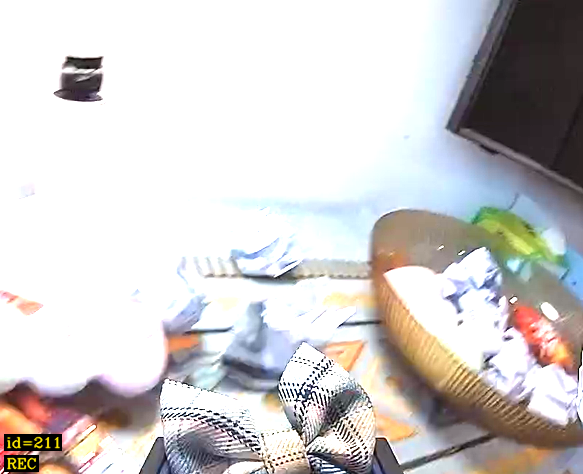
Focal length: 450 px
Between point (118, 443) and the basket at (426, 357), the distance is 7 in.
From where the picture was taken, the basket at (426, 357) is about 10 in away.
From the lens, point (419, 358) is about 11 in away.
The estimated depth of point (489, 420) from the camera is 10 in.
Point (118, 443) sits 8 in from the camera.
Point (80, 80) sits 11 in from the camera.
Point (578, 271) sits 23 in from the camera.
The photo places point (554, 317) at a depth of 16 in.
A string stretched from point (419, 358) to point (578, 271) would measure 18 in.
